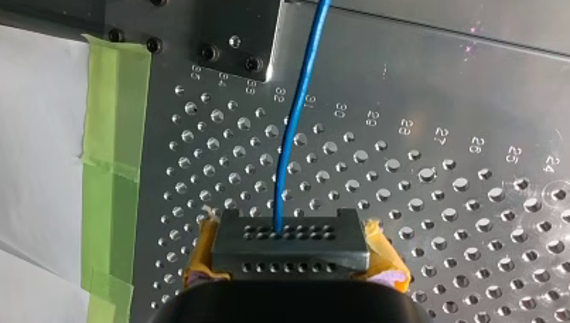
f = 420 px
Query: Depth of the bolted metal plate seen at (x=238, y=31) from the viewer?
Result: 266 mm
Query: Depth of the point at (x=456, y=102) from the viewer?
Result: 242 mm
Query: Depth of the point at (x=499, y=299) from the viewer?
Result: 263 mm
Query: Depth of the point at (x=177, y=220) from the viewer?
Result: 322 mm
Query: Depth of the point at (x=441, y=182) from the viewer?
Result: 255 mm
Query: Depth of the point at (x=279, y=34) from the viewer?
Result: 262 mm
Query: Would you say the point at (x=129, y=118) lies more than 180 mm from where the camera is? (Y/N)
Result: Y
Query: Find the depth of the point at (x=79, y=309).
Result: 380 mm
